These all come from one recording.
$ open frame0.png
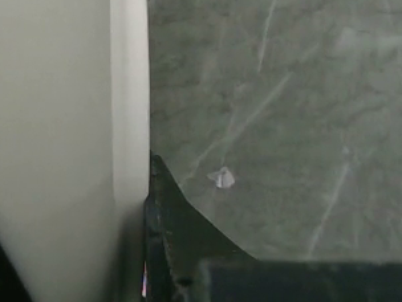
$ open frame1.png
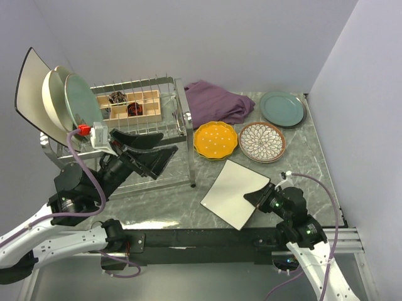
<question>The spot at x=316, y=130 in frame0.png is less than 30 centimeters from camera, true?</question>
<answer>yes</answer>
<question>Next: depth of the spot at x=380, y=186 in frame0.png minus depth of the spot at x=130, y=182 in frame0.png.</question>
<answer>7.9 centimeters</answer>
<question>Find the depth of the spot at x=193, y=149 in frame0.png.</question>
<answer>24.7 centimeters</answer>
